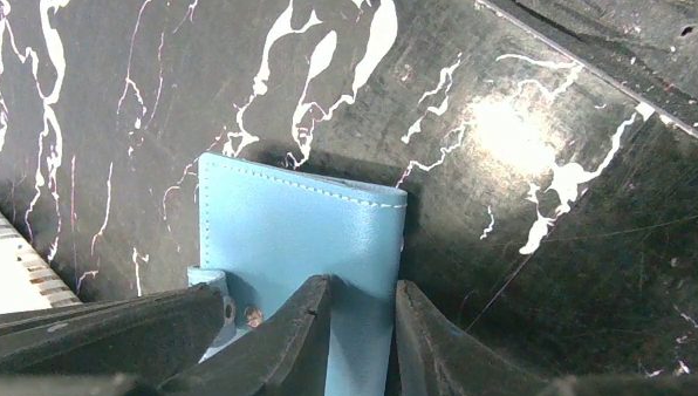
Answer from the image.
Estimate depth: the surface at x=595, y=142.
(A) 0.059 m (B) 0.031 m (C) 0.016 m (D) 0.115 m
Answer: D
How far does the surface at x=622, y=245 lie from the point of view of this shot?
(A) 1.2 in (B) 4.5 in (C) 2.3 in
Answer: B
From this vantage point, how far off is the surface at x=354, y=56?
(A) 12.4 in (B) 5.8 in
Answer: B
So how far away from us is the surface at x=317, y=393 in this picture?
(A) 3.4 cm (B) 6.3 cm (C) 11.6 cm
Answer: C
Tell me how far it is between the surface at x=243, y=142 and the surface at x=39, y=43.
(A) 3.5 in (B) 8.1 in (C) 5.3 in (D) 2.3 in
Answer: C
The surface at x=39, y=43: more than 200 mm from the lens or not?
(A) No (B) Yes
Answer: B
